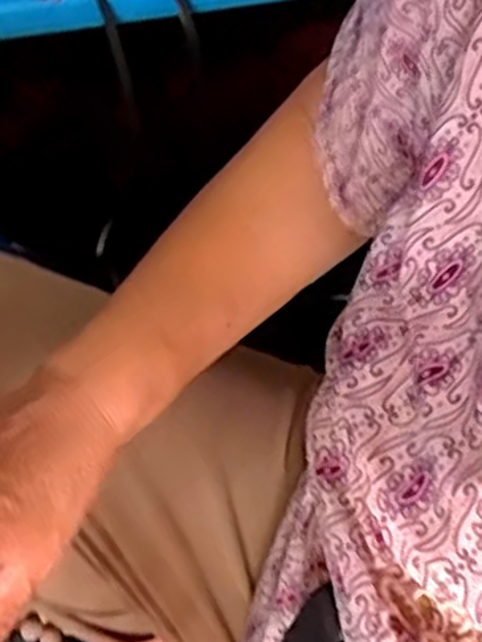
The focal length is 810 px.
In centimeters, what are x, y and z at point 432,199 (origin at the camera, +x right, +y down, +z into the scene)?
(6.0, -3.9, 26.3)

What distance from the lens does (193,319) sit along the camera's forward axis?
15.66 inches

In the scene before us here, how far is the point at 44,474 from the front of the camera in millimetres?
344

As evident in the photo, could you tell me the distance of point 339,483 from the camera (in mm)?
273

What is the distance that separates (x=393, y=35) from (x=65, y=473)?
0.736 ft

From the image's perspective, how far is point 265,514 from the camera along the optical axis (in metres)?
0.450

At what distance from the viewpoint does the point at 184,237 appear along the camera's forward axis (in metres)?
0.418

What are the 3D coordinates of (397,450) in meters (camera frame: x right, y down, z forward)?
(0.047, 0.039, 0.251)

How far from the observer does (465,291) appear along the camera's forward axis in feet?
0.836

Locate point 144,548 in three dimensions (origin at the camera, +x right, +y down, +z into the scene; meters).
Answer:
(-0.054, 0.127, 0.456)

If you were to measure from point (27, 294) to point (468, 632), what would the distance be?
333 mm

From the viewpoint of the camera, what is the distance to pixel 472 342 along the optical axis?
24.5 centimetres

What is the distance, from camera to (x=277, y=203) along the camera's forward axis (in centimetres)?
41.9

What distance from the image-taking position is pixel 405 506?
0.241 meters
